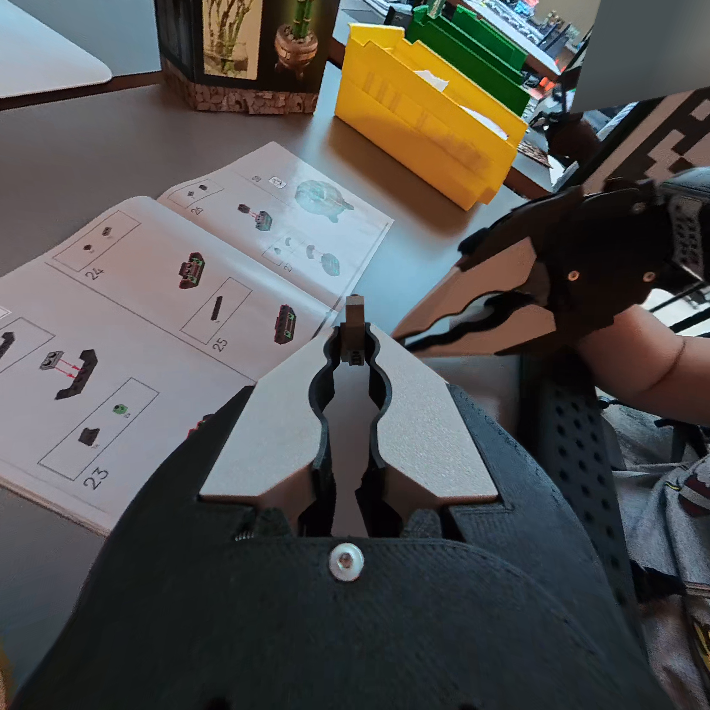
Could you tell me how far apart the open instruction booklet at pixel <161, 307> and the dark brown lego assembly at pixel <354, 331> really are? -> 5.9 inches
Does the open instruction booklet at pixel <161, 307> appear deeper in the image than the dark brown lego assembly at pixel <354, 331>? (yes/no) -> Yes
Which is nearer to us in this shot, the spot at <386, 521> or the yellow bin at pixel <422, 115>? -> The spot at <386, 521>
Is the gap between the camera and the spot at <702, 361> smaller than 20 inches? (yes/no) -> Yes
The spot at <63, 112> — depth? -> 10.1 inches
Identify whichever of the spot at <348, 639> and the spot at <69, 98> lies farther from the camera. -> The spot at <69, 98>
